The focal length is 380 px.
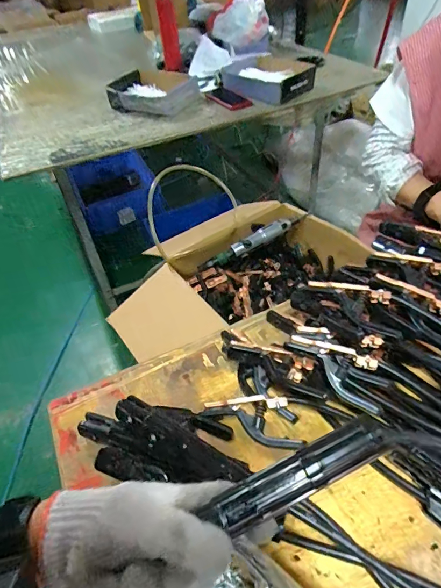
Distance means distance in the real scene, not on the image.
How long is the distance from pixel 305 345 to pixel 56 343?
77.22 inches

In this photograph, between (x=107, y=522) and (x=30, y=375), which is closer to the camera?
(x=107, y=522)

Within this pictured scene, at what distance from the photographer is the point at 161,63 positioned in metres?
1.46

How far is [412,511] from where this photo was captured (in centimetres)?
36.7

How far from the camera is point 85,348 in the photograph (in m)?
1.97

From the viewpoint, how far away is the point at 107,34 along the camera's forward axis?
2.11 m

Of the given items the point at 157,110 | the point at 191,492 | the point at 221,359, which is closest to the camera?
the point at 191,492

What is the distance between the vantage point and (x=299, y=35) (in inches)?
85.58

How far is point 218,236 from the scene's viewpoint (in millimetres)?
878

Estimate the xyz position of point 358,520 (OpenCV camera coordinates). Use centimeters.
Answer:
(13.3, 21.7, 36.6)

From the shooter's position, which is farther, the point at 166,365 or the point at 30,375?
the point at 30,375

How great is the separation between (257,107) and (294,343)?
916 millimetres

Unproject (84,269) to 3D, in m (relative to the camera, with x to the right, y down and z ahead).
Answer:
(-0.756, -0.139, 2.116)

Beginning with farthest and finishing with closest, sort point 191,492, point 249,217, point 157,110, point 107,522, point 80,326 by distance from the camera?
1. point 80,326
2. point 157,110
3. point 249,217
4. point 191,492
5. point 107,522

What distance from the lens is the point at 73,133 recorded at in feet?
3.80

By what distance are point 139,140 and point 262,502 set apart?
102.7 centimetres

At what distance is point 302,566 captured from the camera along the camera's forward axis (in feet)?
1.14

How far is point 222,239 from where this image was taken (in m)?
0.88

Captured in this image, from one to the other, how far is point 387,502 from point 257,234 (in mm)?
626

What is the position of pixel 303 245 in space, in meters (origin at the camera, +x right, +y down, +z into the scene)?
(0.206, -0.121, 0.945)

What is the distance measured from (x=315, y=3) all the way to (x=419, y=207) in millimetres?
1972

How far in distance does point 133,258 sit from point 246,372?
5.818 ft
